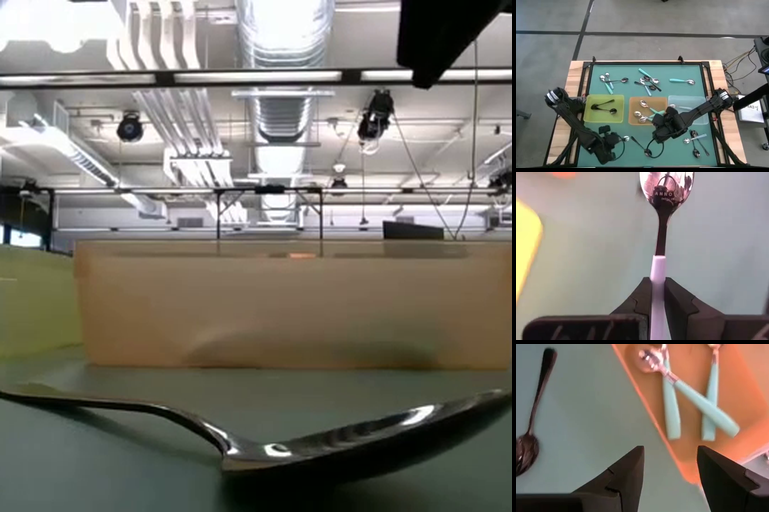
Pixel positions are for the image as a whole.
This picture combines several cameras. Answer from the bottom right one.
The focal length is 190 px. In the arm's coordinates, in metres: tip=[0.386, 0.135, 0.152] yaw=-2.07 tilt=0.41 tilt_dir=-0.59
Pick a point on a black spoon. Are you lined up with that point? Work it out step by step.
Black spoon: pixel (531, 425)
Spot straight below the gripper: (662, 443)
Offset right in the picture ≈ -0.176 m
Offset up in the picture ≈ 0.025 m
Picture right, in the arm's axes = (cos(yaw), sin(yaw)) = (cos(-2.07), sin(-2.07)) = (-0.479, -0.878)
Picture up, in the arm's axes = (-sin(yaw), cos(yaw)) = (0.878, -0.479)
Move = offset right × picture right + offset up × picture up = -0.176 × (-0.479, -0.878) + 0.025 × (0.878, -0.479) = (0.106, 0.143) m
Goal = tip + move = (0.386, 0.135) + (0.106, 0.143) = (0.492, 0.278) m
Distance to move = √(0.106² + 0.143²) = 0.178 m
Lined up (within 0.02 m)? 0.178 ≥ 0.02, so no
